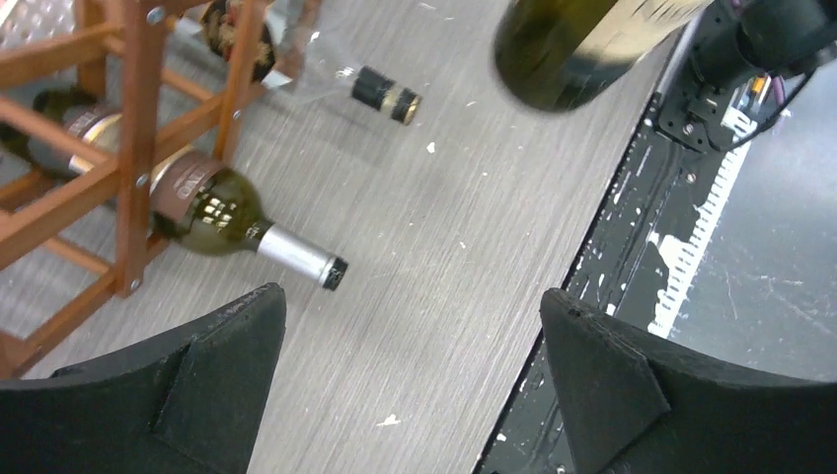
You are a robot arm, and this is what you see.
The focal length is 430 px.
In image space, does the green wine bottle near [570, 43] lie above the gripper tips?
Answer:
Yes
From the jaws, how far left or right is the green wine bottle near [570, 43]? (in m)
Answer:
Right: 0.071 m
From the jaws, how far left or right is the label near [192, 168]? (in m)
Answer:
Left: 0.163 m
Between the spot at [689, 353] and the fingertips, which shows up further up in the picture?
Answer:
The fingertips
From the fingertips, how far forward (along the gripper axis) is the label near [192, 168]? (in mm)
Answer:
158 mm
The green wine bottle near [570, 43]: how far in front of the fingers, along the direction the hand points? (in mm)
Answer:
106 mm
